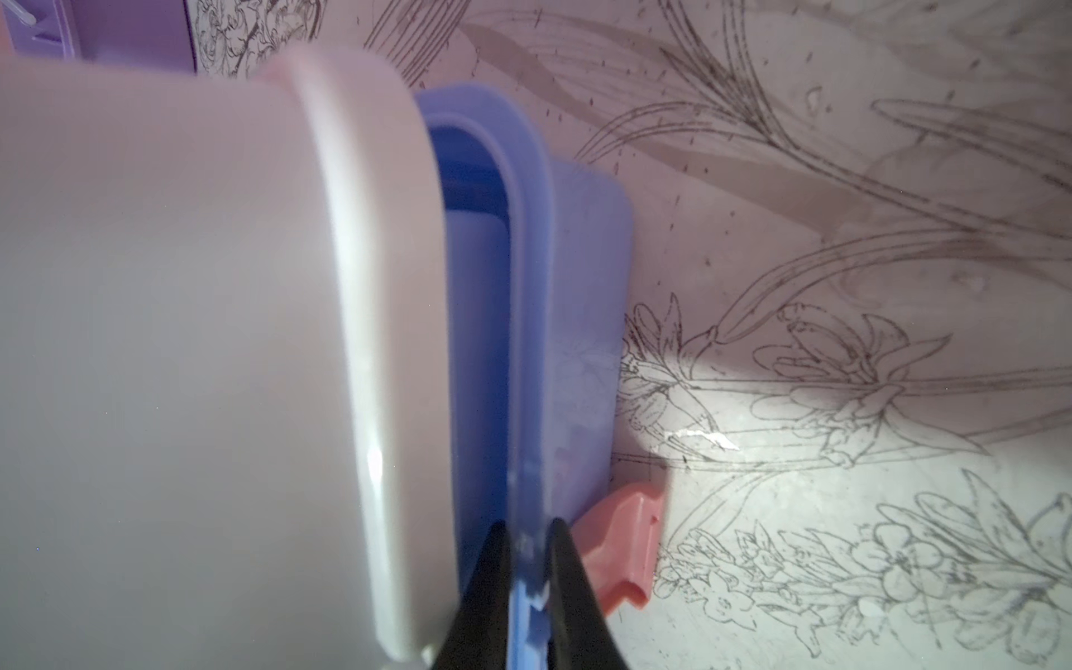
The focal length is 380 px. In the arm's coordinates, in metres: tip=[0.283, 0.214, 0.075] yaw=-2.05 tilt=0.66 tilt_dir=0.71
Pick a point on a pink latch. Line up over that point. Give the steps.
Pink latch: at (622, 532)
Spot straight below the gripper: (529, 543)
Error right in the image ~ 0.009 m
Error up in the image ~ -0.020 m (as if seen from straight overhead; perspective puts the point's pixel above the landing spot)
Image right, in the arm's axes = (cos(yaw), sin(yaw)) = (cos(-2.05), sin(-2.05)) = (-0.461, -0.887)
Image up, in the arm's axes = (-sin(yaw), cos(yaw)) = (0.887, -0.461)
Move = error right * image right + error up * image up = 0.009 * (-0.461, -0.887) + (-0.020) * (0.887, -0.461) = (-0.022, 0.001) m
Target = tip + move = (0.283, 0.214) + (-0.022, 0.001) = (0.261, 0.215) m
Distance to move = sqrt((-0.022)**2 + 0.001**2) = 0.022 m
Lined up already (within 0.02 m)? 0.022 >= 0.02, so no
